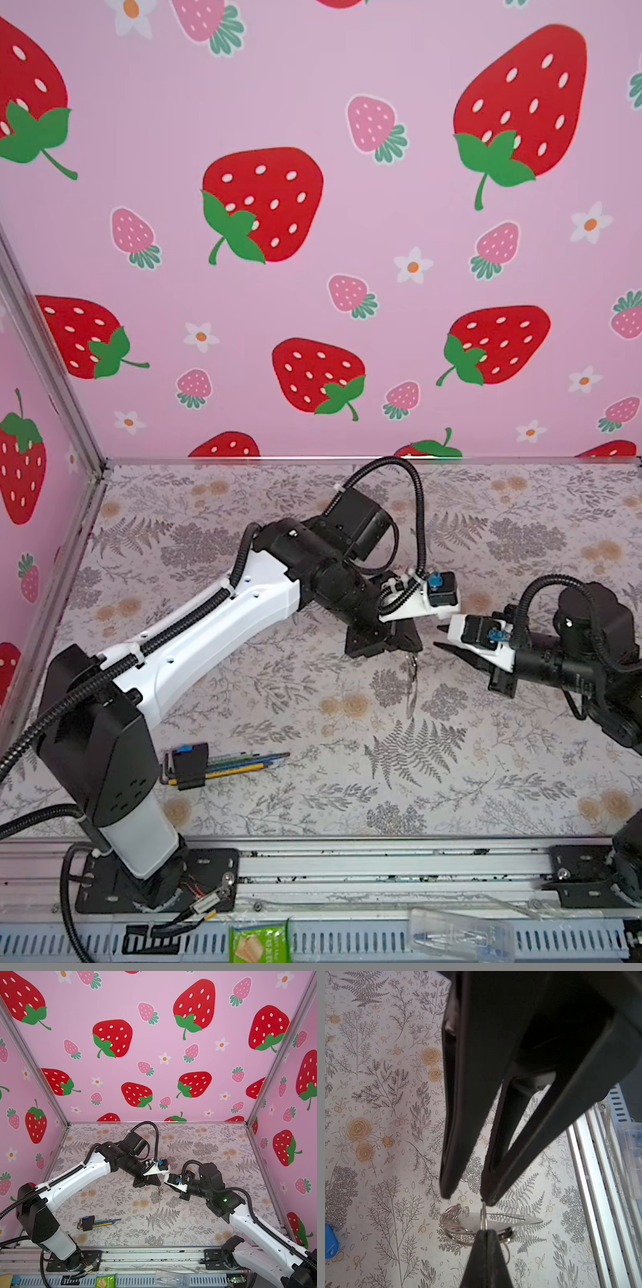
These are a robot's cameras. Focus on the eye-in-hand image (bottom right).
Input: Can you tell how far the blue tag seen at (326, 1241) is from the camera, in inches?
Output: 9.8 in.
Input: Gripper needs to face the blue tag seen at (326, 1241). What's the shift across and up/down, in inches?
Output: 8.8 in to the left, then 5.8 in down.
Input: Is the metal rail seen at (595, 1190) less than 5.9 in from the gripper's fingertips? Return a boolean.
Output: False
